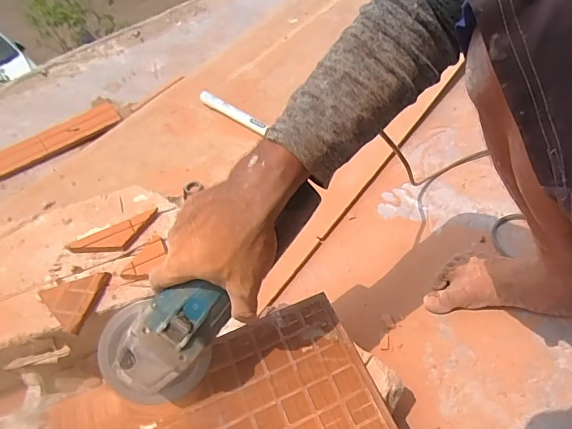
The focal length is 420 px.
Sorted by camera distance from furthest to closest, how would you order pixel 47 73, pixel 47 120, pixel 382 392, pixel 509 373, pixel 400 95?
pixel 47 73
pixel 47 120
pixel 509 373
pixel 382 392
pixel 400 95

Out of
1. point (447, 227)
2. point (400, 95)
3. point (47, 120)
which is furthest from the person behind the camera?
point (47, 120)

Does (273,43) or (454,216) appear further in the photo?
(273,43)

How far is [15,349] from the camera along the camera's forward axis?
1.730ft

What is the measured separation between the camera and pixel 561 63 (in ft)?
0.79

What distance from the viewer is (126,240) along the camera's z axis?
0.57 metres

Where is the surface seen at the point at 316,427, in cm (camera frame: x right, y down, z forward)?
(3.1, 20.6, 39.4)

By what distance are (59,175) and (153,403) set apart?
57.6cm

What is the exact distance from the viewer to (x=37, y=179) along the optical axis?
859mm

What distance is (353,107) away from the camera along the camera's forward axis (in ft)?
1.08

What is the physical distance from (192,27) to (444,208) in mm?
915

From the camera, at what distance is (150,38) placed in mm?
1238

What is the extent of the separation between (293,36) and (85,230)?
73.6 centimetres

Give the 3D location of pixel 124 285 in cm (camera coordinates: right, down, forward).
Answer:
(-19.5, 8.9, 53.5)

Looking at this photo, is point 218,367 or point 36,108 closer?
point 218,367

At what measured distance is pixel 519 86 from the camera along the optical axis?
0.862 ft

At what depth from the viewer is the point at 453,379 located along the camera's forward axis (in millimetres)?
509

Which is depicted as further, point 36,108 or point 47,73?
point 47,73

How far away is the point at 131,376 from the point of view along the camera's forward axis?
0.38 meters

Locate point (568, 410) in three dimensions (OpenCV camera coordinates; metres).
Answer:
(0.345, 0.240, 0.467)

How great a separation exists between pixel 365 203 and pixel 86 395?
1.589 feet

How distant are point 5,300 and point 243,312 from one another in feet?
1.13

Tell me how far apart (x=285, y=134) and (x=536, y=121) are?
17.8 centimetres
